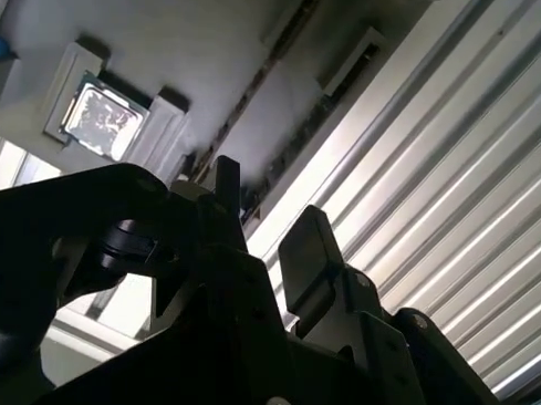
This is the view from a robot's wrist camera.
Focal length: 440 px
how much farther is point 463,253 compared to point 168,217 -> 18.5 centimetres
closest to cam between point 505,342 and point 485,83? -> point 485,83
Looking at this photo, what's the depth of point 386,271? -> 29.3 centimetres
